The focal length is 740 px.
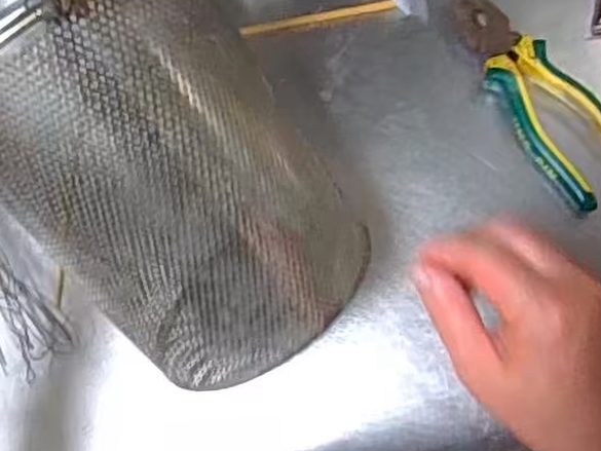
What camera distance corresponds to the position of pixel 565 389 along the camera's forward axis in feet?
1.035

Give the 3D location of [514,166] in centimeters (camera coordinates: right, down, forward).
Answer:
(16.4, -4.4, 57.1)

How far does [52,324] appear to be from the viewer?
1.835 ft

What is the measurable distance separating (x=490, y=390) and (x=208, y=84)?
20.0 centimetres

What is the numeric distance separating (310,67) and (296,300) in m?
0.267

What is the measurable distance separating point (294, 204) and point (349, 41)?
0.860 feet

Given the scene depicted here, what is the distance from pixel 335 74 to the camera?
0.607m

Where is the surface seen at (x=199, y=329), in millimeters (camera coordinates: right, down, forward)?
(-54, 56, 396)

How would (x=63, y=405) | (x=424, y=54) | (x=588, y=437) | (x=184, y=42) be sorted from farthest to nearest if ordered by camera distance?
(x=424, y=54), (x=63, y=405), (x=184, y=42), (x=588, y=437)

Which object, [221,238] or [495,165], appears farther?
[495,165]

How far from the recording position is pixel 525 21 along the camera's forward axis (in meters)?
0.708

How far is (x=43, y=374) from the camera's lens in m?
0.545

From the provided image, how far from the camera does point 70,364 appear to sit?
0.557 metres

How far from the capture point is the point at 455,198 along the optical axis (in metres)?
0.575

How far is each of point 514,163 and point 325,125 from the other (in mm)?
150

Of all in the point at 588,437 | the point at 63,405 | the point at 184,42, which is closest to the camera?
the point at 588,437

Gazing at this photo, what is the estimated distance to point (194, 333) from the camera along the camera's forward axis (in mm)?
397

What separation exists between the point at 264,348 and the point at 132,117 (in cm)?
13.8

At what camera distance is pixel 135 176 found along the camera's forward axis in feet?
1.227

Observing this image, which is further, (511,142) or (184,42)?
(511,142)

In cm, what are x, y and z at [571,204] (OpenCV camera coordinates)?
(20.6, -1.5, 56.5)

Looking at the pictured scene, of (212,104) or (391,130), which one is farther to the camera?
(391,130)

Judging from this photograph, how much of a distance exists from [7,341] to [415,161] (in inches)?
13.37
